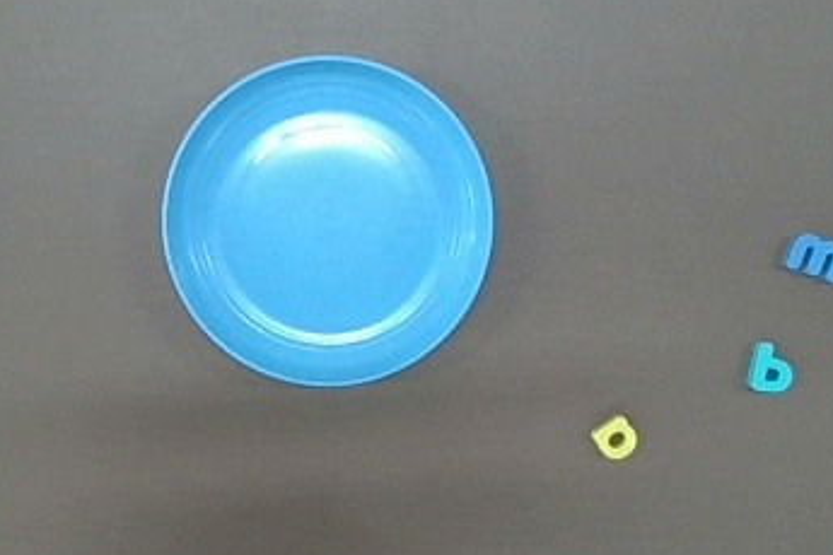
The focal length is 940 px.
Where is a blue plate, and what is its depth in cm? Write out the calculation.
Pixel: (327, 199)
Edges: (327, 56), (327, 384)
Span in pixels = 384 - 56 = 328 px
Physical span ≈ 19.6 cm
Depth = focal length × physical span / span in pixels = 940 × 19.6 / 328 = 56.2 cm
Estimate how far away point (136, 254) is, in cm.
58.6
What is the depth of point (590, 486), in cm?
60.6
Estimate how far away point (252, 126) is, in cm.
56.4
